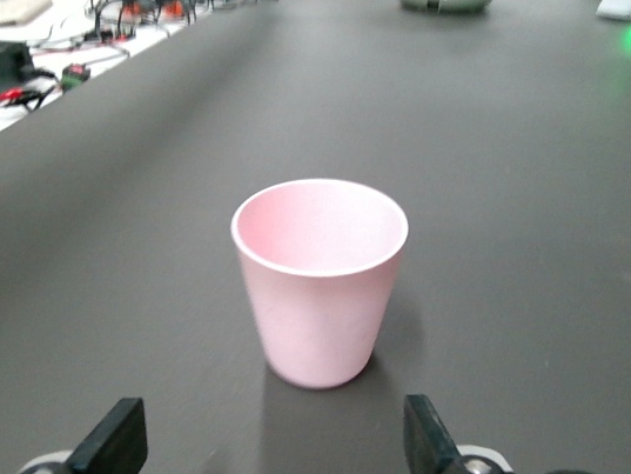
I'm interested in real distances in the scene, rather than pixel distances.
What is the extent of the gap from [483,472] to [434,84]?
0.615 meters

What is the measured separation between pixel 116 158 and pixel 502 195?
357 millimetres

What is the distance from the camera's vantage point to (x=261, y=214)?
0.217 m

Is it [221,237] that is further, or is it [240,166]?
[240,166]

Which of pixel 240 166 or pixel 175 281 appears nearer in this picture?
pixel 175 281

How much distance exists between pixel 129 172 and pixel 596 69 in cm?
69.3

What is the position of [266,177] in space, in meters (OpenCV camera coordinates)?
(-0.044, -0.053, 0.410)

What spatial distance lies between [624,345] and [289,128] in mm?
370

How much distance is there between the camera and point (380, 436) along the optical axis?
0.656ft

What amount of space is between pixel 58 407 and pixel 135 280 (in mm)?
96

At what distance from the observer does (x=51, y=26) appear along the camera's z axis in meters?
1.049

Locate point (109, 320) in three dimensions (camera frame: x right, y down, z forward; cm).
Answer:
(-12.0, 4.9, 26.0)

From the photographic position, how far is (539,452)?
0.194m

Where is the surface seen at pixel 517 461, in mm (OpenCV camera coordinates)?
(86, 95, 190)

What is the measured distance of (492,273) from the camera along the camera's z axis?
29.6cm

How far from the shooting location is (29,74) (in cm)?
63.2

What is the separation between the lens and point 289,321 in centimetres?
18.8

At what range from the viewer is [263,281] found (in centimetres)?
18.1

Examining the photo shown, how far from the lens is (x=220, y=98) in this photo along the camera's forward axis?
1.951 ft

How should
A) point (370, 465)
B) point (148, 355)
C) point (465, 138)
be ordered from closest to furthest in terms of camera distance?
point (370, 465)
point (148, 355)
point (465, 138)

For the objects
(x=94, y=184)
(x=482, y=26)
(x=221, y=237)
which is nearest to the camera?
(x=221, y=237)

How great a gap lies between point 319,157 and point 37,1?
3.941 ft
